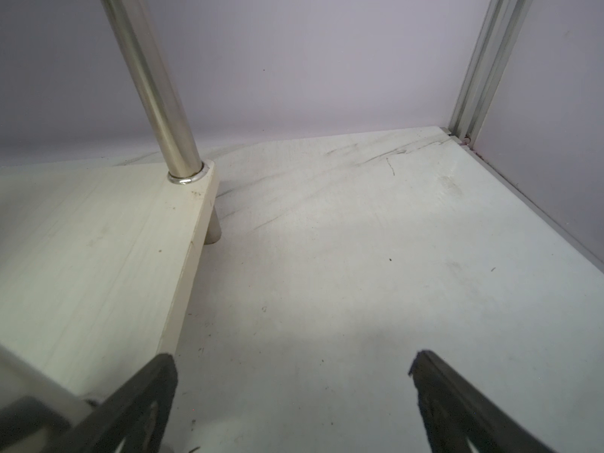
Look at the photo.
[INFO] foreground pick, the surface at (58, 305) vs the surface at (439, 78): The surface at (58, 305).
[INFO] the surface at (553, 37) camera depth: 29.2 cm.
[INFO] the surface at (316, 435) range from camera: 13.7 cm.
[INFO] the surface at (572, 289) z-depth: 20.1 cm.
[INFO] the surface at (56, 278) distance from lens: 12.8 cm.
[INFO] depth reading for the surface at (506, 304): 19.2 cm.
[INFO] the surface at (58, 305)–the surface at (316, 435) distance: 14.3 cm.
